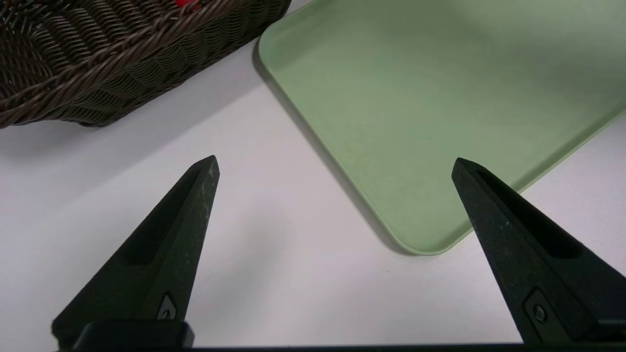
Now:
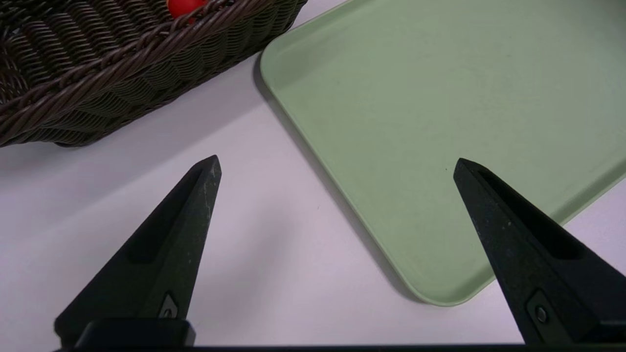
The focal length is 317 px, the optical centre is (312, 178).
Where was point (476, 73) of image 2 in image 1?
[457, 50]
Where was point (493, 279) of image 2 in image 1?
[472, 233]
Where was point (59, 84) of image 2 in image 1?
[88, 64]
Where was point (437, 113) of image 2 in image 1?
[422, 87]
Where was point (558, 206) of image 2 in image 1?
[533, 168]
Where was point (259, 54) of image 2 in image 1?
[258, 38]
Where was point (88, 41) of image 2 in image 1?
[103, 32]
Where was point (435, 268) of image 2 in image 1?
[420, 224]
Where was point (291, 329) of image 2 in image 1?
[292, 280]
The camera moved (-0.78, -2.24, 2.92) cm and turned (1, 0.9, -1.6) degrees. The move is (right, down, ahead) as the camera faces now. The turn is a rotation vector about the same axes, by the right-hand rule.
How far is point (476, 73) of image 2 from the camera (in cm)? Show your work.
Match in image 1: (457, 50)
Lens distortion: small
With the camera's turn undone = (457, 50) rotated by (-1, -0.9, 1.6) degrees = (453, 61)
Shift in x = 453 − 476 = -23 px
Pixels from centre = 453 − 312 = 141 px
Depth = (focal length × move right − pixels from centre × move ahead) ÷ shift = (317 × (-0.78) − 141 × 2.92) ÷ (-23) = (-247.26 − 411.72) ÷ (-23) = -658.98 ÷ (-23) = 28.7 cm
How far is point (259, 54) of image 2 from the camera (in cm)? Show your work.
Match in image 1: (258, 38)
Lens distortion: small
With the camera's turn undone = (258, 38) rotated by (-1, -0.9, 1.6) degrees = (257, 43)
Shift in y = 43 − 54 = -11 px
Pixels from centre = 43 − 178 = -135 px
Depth = (focal length × move down − pixels from centre × move ahead) ÷ shift = (317 × (-2.24) − (-135) × 2.92) ÷ (-11) = (-710.08 − (-394.2)) ÷ (-11) = -315.88 ÷ (-11) = 28.7 cm
